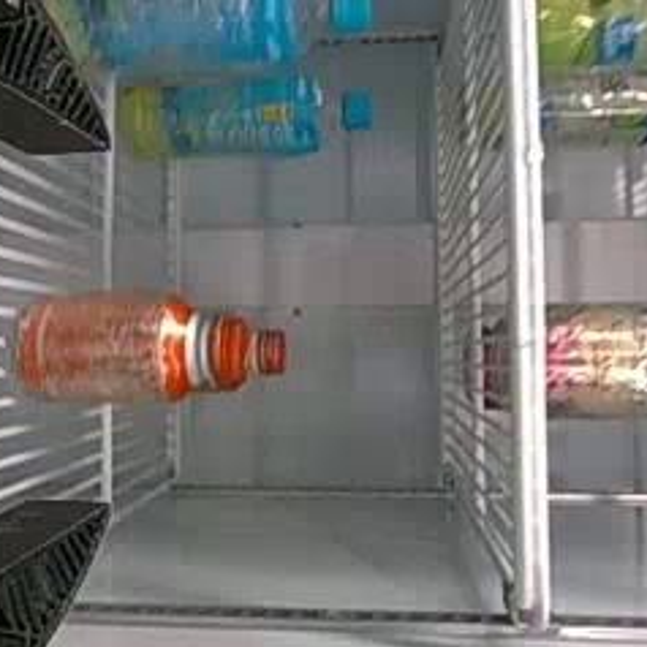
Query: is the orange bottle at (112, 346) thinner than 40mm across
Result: No.
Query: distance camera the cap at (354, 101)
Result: Roughly 477mm.
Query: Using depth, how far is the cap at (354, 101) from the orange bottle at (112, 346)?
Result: Roughly 281mm.
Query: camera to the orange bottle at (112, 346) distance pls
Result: Roughly 329mm.
